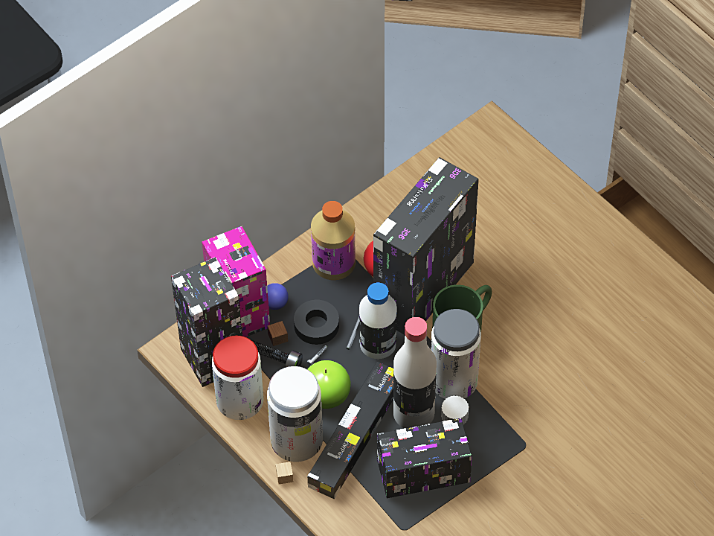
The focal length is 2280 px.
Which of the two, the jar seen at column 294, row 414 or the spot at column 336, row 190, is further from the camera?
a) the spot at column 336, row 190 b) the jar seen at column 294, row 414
a)
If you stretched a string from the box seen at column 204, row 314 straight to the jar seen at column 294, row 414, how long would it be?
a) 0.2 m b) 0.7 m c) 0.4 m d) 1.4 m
a)
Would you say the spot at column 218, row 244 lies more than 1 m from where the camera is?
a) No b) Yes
b)
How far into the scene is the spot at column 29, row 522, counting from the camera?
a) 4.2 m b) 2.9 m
a)
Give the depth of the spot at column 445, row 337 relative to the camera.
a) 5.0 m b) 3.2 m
b)
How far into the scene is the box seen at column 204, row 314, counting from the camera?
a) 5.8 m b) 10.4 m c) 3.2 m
c)
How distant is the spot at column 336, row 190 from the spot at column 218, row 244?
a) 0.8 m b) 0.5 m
a)
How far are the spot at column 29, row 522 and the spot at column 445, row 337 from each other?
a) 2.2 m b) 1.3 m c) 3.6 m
b)
